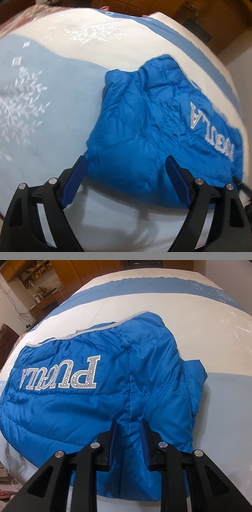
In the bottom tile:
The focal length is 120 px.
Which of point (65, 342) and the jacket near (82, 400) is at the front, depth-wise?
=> The jacket near (82, 400) is the nearer one.
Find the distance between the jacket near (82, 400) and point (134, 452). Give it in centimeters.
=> About 8.9 cm apart.
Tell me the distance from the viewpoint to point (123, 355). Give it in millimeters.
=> That's 158 mm.
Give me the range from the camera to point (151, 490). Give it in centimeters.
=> 7.8 cm.
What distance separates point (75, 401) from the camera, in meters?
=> Somewhere near 0.142 m.
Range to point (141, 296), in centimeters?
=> Point (141, 296) sits about 32.3 cm away.
